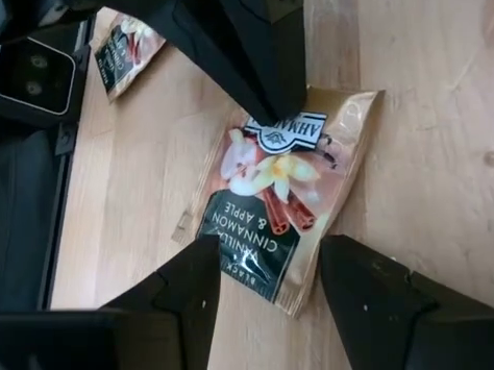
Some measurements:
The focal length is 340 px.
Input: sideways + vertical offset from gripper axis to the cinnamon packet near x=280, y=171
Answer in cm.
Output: Right: 0.3 centimetres, up: 2.1 centimetres.
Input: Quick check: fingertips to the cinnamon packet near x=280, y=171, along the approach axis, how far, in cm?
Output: 0.8 centimetres.
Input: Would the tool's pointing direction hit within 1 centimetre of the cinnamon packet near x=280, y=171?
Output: No.
